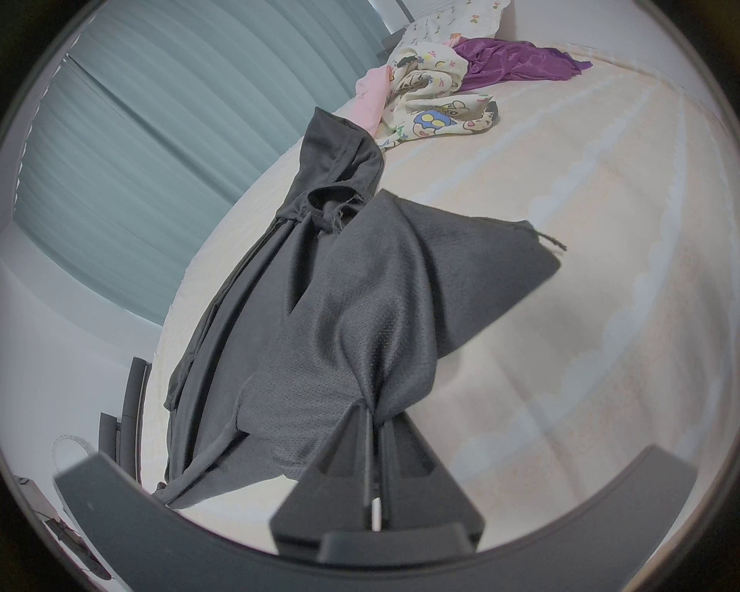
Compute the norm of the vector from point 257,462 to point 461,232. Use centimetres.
~20.8 cm.
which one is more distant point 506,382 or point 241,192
Point 241,192.
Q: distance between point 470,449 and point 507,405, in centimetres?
~2.5 cm.
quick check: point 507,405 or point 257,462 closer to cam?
Point 507,405.
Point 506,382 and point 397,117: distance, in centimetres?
~29.3 cm.
